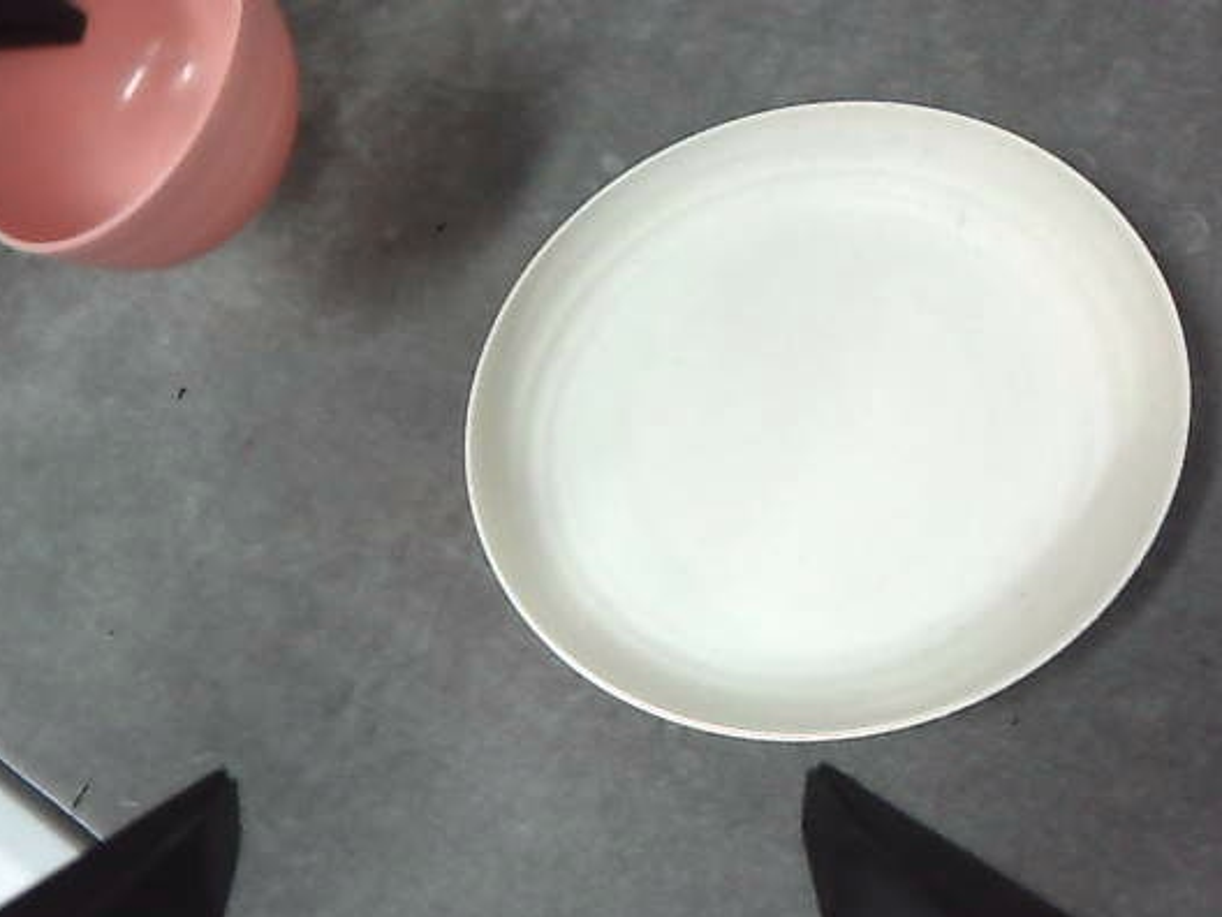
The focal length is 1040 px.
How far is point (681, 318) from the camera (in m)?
0.35
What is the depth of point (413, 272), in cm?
39.7
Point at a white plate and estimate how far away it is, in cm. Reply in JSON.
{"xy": [834, 394], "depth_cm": 32.3}
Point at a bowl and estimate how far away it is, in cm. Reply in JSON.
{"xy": [123, 149], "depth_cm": 38.4}
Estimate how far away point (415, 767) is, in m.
0.33
